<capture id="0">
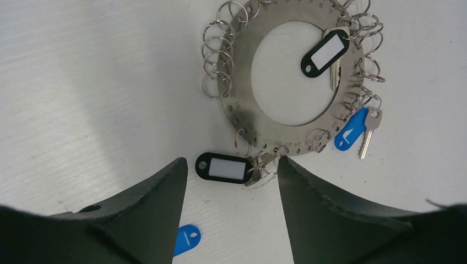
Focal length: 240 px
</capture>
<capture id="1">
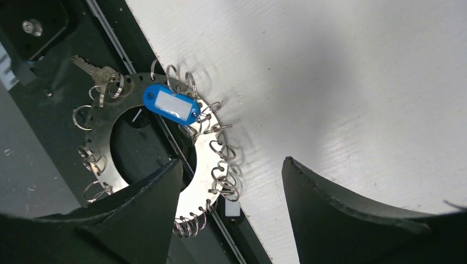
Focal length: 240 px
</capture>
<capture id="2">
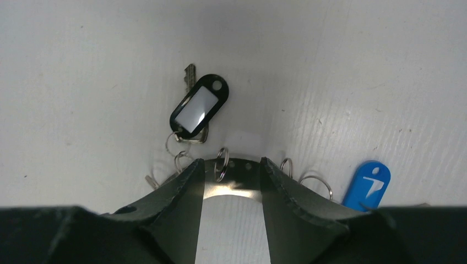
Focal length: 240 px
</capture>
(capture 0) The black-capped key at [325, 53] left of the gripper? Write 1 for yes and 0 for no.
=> 0
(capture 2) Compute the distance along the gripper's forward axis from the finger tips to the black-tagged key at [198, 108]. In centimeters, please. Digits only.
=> 3.6
